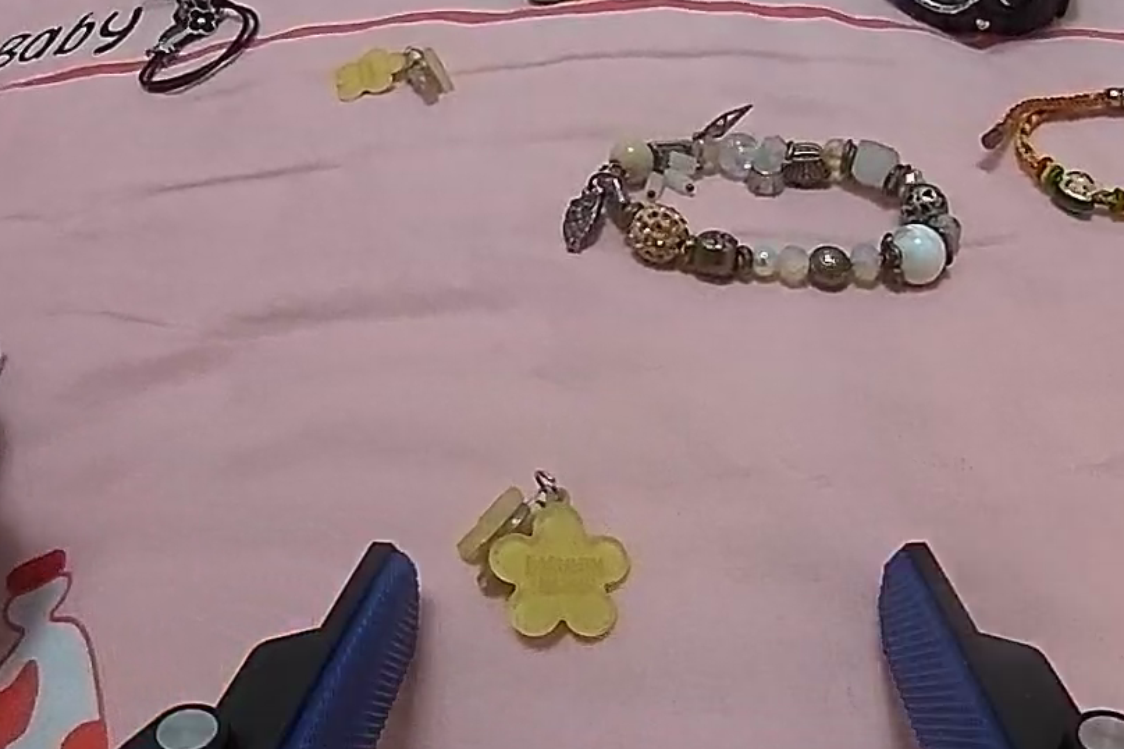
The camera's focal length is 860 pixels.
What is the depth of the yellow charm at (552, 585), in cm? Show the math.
Actual size ≈ 2.0 cm
Edges: (511, 616), (616, 539)
Size in the image = √((616 − 511)² + (616 − 539)²) = 130 px
Depth = focal length × actual size / size in the image = 860 × 2.0 / 130 = 13.2 cm
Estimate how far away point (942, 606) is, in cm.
10.1
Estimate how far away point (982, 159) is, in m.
0.185
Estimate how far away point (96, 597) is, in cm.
12.5
